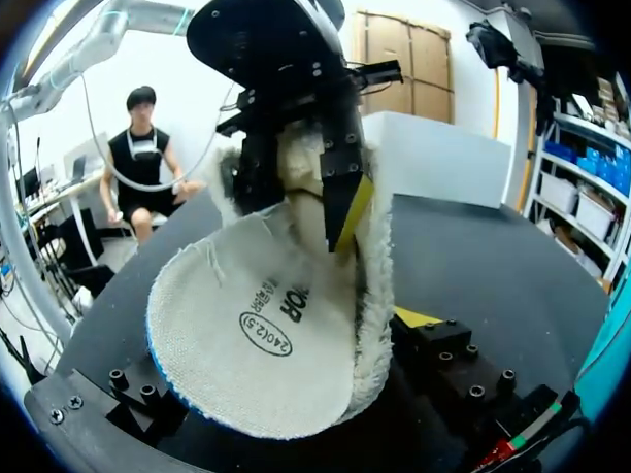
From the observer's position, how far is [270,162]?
0.126m

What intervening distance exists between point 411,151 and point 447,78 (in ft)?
5.153

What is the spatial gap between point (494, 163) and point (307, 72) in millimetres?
410

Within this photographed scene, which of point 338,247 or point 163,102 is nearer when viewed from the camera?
point 338,247

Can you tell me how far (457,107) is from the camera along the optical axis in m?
1.253

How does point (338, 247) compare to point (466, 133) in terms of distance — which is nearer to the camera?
point (338, 247)

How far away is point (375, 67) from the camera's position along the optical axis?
93mm

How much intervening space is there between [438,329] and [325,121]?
0.370 feet

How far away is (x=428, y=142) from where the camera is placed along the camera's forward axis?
313 millimetres

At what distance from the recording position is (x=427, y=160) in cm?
32.9

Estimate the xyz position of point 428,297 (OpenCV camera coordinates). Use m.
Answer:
(0.087, 0.047, 0.148)

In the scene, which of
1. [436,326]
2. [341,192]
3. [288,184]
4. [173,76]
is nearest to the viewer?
[436,326]

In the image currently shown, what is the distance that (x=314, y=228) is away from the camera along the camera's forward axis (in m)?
0.116

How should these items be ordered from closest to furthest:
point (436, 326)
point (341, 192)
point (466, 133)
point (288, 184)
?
point (436, 326)
point (341, 192)
point (288, 184)
point (466, 133)

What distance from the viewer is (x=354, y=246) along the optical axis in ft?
0.357

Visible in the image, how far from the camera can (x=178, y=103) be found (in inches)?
48.99

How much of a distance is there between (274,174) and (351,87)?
69mm

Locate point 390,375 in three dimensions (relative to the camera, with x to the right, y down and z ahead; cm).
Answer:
(4.0, 7.4, 9.4)

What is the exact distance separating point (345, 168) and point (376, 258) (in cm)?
4.3

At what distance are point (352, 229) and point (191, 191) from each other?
4.353ft

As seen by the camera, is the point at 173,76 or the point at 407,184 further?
the point at 173,76

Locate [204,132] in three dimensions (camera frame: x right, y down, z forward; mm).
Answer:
(-853, -800, 1392)

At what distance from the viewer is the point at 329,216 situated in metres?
0.102
